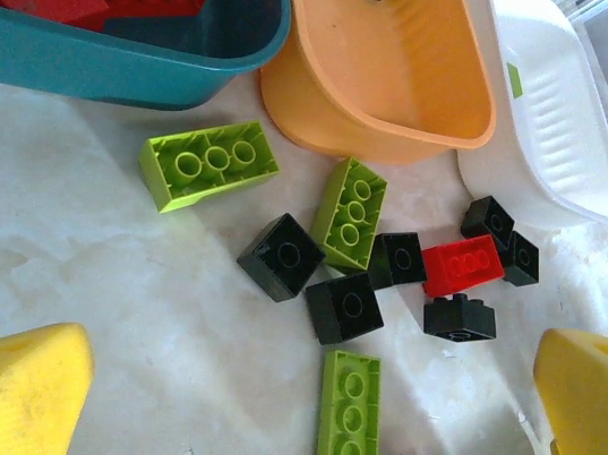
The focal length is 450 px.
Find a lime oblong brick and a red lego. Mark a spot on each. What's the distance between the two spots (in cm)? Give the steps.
Lime oblong brick: pixel (195, 165), depth ≈ 21.6 cm
Red lego: pixel (469, 263), depth ≈ 30.7 cm
Gap across the image ≈ 17.7 cm
Depth gap = 30.7 - 21.6 = 9.1 cm
Straight-line distance = √(gap across the image² + depth gap²) = √(17.7² + 9.1²) = 19.9 cm
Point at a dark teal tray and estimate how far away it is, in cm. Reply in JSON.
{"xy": [170, 63], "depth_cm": 17.6}
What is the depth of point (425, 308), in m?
0.295
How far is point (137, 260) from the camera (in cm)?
20.5
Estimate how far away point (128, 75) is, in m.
0.184
